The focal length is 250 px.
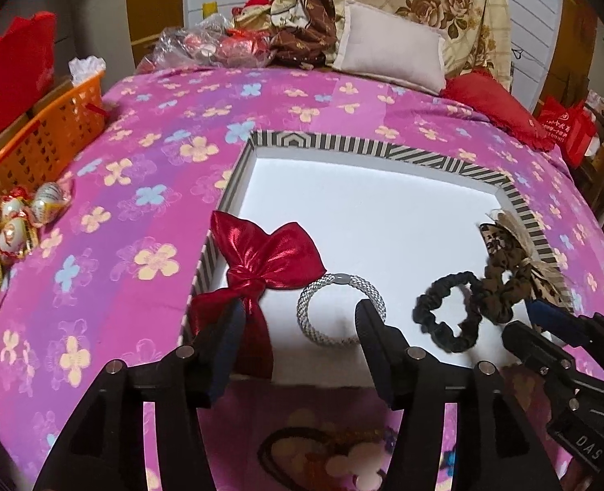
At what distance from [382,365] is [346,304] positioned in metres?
0.092

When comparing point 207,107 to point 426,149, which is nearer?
point 426,149

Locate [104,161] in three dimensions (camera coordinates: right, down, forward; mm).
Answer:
(-286, -122, 267)

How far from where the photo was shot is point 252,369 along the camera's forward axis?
0.133 metres

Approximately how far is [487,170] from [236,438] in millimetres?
365

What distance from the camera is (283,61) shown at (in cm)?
66.5

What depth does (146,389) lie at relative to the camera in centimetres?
6.0

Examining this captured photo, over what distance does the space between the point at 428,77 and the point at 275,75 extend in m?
0.535

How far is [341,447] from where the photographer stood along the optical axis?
109 mm

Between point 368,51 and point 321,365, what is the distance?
0.889 meters

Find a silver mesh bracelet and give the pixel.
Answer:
(339, 310)

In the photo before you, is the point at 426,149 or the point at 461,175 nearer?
the point at 461,175

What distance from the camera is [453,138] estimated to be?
0.365 meters

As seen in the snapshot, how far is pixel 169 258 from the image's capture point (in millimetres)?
184

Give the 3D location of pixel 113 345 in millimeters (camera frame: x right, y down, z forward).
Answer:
(-138, 73, 134)

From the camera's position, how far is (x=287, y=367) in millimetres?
141

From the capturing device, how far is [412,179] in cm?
26.0

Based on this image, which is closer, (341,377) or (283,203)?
(341,377)

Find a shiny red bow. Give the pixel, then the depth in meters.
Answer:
(261, 259), 0.162 meters
